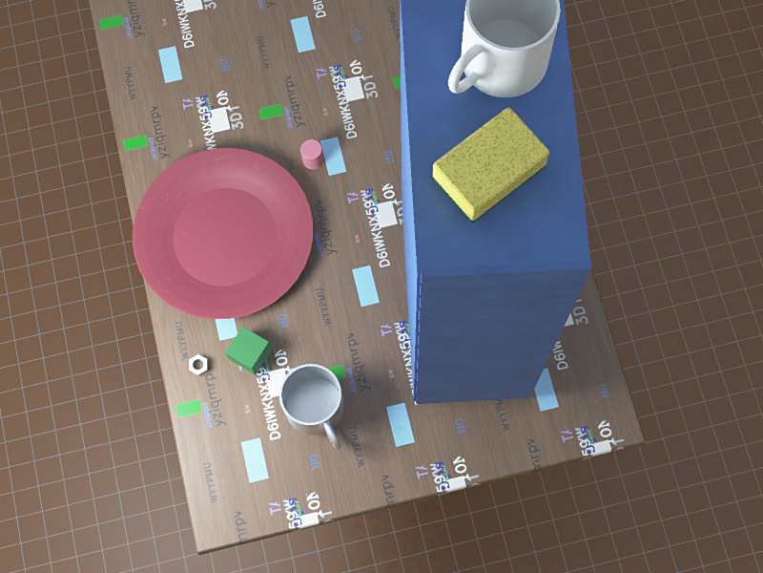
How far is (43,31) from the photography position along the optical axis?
8.598 ft

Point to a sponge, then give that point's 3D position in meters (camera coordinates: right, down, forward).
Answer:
(490, 164), at (0.103, -0.115, 1.170)

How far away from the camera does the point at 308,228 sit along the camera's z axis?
182.1 cm

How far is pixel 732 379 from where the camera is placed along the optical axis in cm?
237.8

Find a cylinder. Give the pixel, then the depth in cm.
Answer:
(312, 154), 183.4 cm

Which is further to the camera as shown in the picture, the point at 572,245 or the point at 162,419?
the point at 162,419

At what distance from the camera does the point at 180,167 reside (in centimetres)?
185.4

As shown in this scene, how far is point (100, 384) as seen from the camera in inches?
94.46

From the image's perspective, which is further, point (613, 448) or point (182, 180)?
point (182, 180)

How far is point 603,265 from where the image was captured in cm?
244.8

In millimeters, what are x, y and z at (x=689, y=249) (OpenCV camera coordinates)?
(609, -73, 2455)

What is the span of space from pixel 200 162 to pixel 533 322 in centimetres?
70.1

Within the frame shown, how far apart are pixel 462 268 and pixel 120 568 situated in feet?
4.473

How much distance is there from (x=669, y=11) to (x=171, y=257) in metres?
1.313

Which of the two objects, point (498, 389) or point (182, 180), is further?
point (182, 180)

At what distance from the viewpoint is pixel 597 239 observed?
2.464 meters

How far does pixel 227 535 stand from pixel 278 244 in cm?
42.8

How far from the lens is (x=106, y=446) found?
2364mm

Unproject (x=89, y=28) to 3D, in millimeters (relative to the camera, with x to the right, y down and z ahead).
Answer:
(-618, -546, 2621)
